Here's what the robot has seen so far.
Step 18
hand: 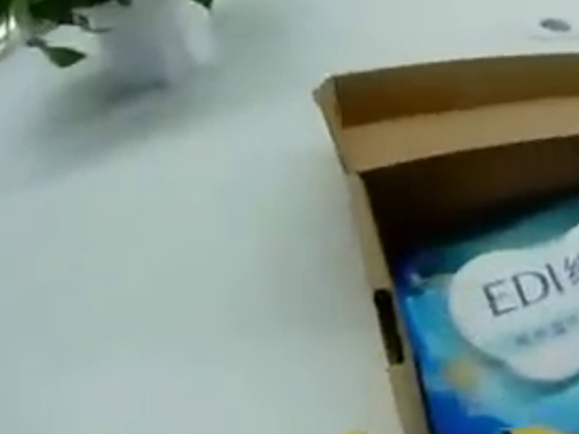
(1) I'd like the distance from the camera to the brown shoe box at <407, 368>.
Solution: Roughly 13.7 cm
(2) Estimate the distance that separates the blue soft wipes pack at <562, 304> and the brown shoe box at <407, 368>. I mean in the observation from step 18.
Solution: Roughly 9.1 cm
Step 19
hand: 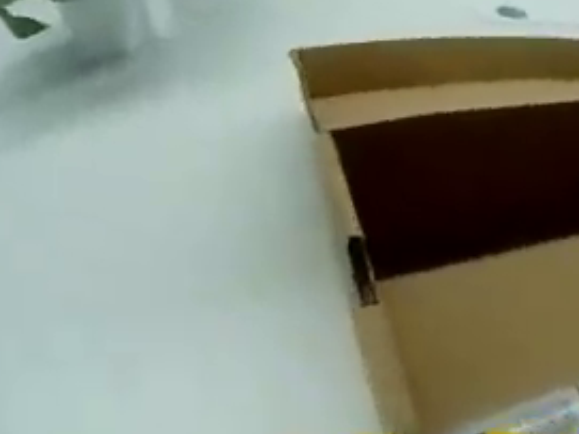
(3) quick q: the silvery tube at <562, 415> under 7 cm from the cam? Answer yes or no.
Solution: No
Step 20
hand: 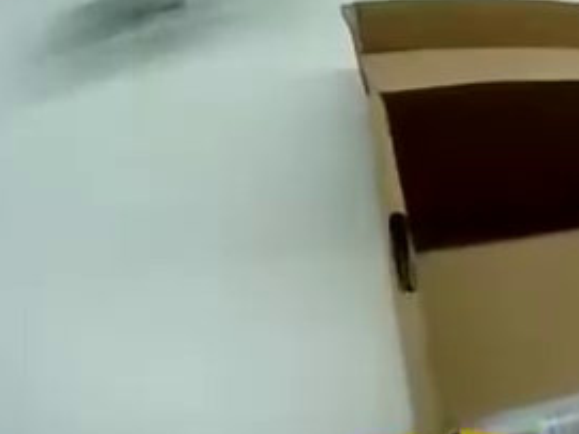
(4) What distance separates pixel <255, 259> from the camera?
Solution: Roughly 25.2 cm
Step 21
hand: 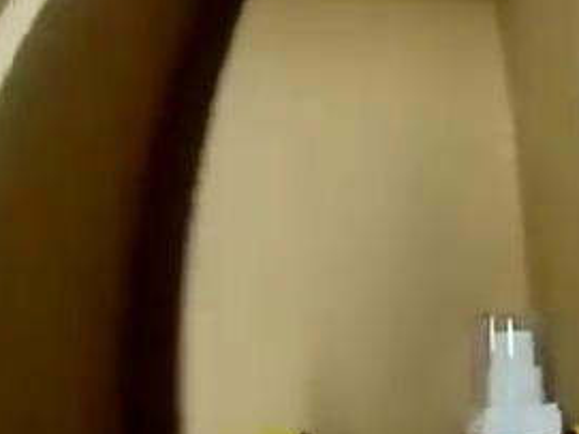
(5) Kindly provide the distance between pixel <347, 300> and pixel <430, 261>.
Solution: Roughly 3.2 cm
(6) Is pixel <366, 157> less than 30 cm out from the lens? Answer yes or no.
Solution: Yes
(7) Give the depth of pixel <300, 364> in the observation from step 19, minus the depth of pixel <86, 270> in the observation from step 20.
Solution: -6.1 cm
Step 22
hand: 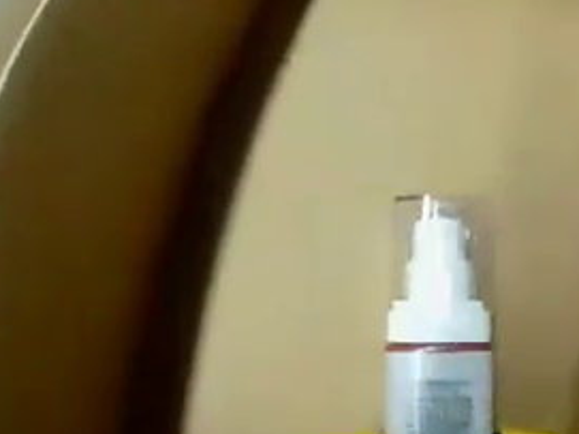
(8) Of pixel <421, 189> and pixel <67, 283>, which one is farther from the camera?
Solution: Pixel <421, 189>
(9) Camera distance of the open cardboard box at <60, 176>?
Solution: Roughly 10.6 cm
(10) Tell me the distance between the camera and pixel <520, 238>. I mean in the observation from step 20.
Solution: Roughly 21.8 cm
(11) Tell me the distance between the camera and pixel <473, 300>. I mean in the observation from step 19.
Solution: Roughly 22.2 cm
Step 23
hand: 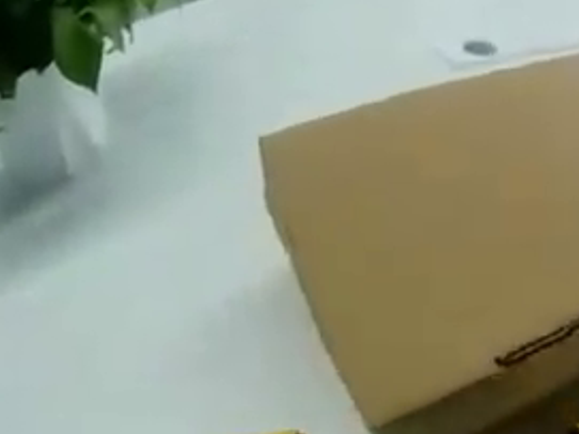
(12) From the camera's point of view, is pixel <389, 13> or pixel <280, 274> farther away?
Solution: Pixel <389, 13>
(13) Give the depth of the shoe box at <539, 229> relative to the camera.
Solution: Roughly 14.3 cm
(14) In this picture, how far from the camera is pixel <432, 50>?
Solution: Roughly 46.0 cm
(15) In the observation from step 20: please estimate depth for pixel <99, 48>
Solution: Roughly 47.5 cm
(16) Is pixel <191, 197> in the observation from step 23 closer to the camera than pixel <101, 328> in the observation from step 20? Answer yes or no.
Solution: No
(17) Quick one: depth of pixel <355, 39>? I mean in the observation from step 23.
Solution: Roughly 52.1 cm
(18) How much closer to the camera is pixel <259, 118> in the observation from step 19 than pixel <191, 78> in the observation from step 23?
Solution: 18.7 cm
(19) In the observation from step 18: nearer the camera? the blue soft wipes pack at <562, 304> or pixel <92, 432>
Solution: The blue soft wipes pack at <562, 304>
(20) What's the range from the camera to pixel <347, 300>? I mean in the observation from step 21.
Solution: Roughly 15.0 cm
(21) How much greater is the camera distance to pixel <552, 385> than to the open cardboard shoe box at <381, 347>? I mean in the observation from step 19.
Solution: Roughly 5.1 cm
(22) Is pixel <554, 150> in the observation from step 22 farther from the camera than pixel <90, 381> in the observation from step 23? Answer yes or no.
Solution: No
